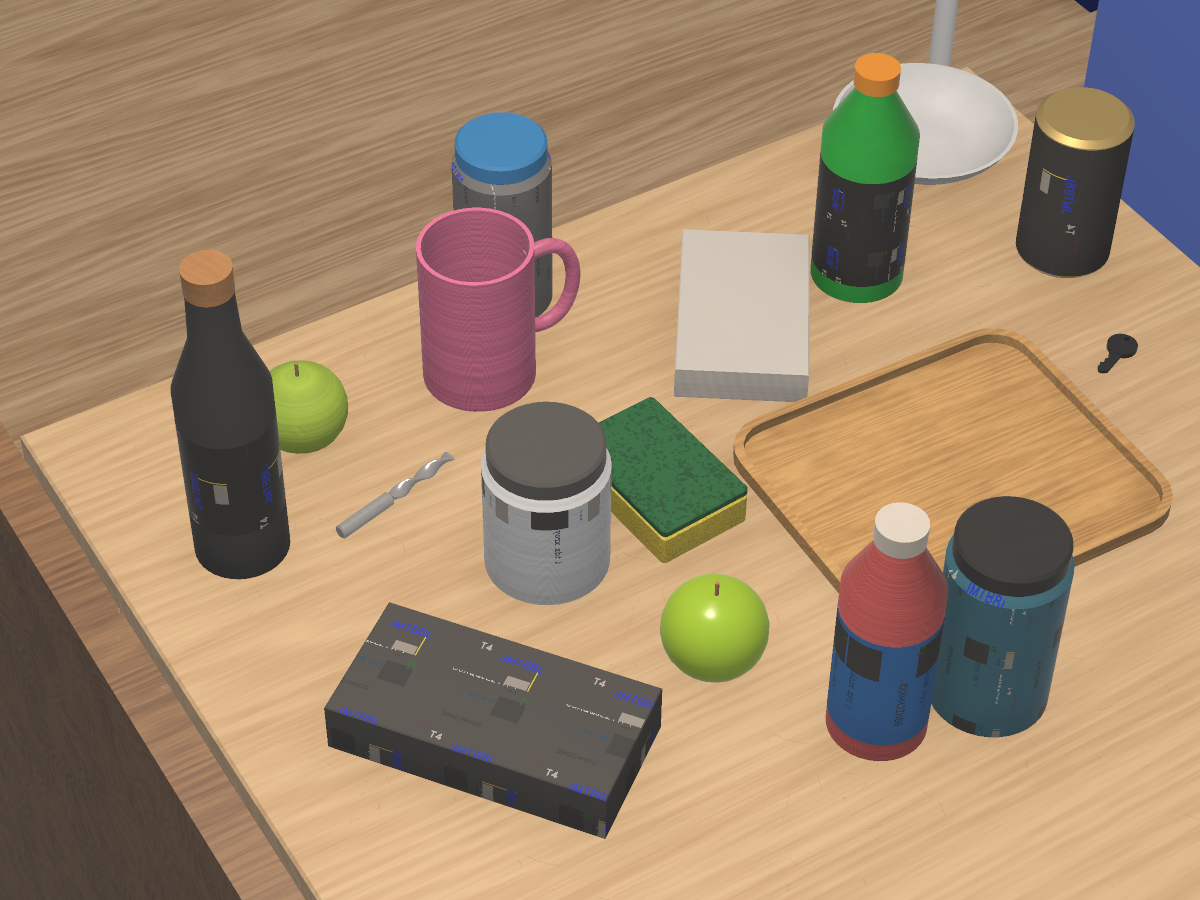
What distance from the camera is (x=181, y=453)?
1.566 metres

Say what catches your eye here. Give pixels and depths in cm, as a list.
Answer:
- key (1118, 351): 176.7 cm
- jar (546, 503): 154.2 cm

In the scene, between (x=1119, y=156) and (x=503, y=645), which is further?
(x=1119, y=156)

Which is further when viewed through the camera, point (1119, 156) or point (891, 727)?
point (1119, 156)

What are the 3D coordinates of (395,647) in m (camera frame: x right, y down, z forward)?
(-0.120, 0.116, 1.535)

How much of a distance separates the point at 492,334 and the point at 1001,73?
1917 millimetres

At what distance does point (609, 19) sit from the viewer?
3529mm

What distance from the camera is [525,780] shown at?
1.475 metres

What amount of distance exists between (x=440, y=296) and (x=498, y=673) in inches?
10.67

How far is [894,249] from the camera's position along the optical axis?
1780 millimetres

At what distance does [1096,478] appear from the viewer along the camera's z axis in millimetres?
1684

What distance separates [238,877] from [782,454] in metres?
0.789

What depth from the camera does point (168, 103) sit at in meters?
3.393

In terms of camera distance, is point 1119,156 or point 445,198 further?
point 445,198

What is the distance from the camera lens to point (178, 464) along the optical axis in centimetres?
169.1

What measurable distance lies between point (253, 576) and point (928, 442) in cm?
44.5

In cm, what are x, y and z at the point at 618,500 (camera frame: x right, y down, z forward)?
(1.2, 3.2, 164.5)

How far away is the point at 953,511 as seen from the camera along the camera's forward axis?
1.663 meters
